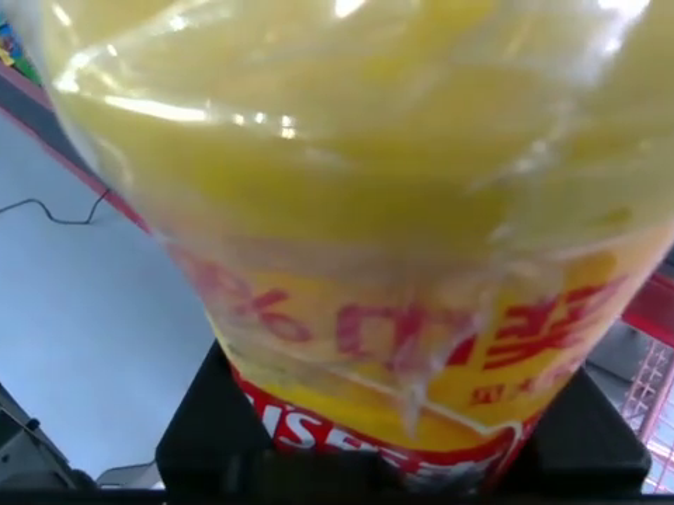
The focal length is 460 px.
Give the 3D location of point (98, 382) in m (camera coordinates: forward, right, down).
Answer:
(1.258, -0.652, 0.357)

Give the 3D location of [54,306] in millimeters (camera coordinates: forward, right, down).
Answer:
(1389, -856, 164)

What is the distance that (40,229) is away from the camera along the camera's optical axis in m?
1.518

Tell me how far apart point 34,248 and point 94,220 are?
8.58 inches

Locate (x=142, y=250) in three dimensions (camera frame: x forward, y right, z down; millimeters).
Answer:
(1403, -593, -6)

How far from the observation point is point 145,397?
1.215 metres

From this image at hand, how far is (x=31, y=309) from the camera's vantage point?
139.9 cm

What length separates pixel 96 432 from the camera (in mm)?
1199

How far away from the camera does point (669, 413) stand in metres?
0.433

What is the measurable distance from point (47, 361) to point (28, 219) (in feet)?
1.721

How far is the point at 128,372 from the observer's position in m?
1.253

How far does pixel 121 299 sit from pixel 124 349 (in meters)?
0.155

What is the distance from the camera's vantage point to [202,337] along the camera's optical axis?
1250 millimetres

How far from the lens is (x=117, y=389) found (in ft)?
4.069

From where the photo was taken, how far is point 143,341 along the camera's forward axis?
1.281 m
